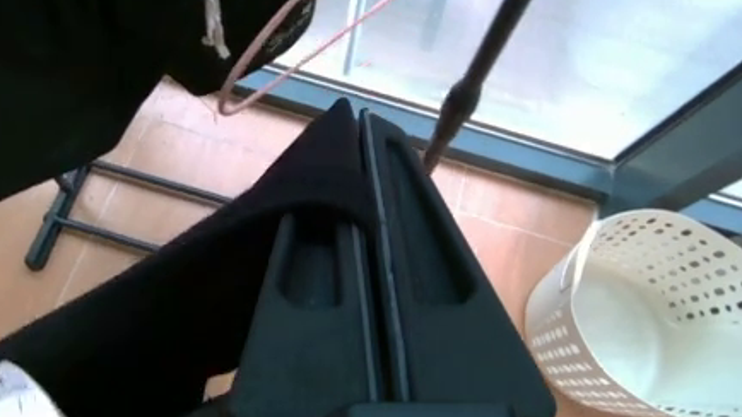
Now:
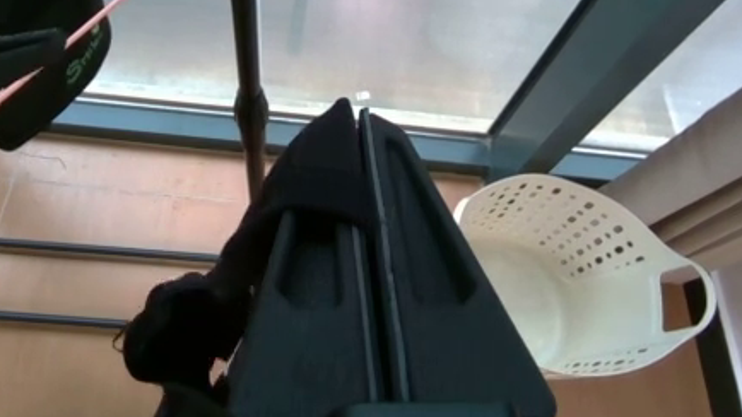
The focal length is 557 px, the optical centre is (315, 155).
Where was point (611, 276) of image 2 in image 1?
[726, 329]
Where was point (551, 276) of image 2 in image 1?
[654, 315]
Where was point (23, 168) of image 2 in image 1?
[159, 109]
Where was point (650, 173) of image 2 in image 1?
out of view
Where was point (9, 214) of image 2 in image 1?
[141, 149]
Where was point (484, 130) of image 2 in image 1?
[609, 157]
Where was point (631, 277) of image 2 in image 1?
out of view
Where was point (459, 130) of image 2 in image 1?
[583, 152]
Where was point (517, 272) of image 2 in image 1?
[618, 305]
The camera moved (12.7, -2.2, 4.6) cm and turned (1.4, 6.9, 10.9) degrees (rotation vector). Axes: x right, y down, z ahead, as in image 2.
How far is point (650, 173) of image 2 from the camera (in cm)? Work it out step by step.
Match in image 1: out of view, so can't triangulate
Depth by eye ≈ 104.2 cm
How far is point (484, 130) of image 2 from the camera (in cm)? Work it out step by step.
Match in image 1: (609, 157)
Lens distortion: small
Without the rotation = (609, 157) rotated by (-1.4, -6.9, -10.9) degrees = (525, 124)
Parallax in x = 525 − 484 = 41 px
Pixels from centre = 525 − 315 = 210 px
Depth = (focal length × move right − pixels from centre × move ahead) ÷ parallax = (557 × 12.7 − 210 × 4.6) ÷ 41 = (7073.9 − 966) ÷ 41 = 6107.9 ÷ 41 = 149.0 cm
